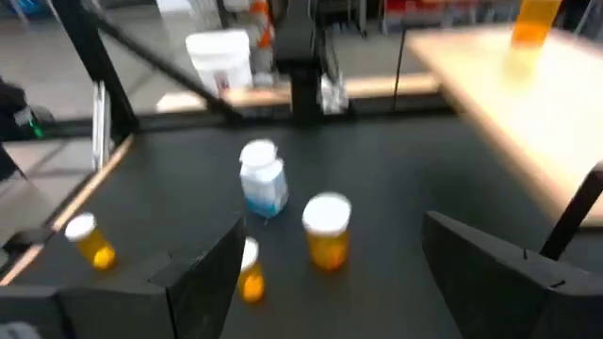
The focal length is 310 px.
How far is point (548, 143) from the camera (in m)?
0.225
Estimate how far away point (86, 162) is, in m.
0.544
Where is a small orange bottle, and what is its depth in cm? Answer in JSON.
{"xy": [529, 19], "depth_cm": 39.2}
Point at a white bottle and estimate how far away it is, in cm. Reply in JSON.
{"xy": [262, 173], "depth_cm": 36.5}
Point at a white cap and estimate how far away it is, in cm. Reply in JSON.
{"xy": [325, 217], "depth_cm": 29.9}
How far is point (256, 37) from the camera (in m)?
2.607
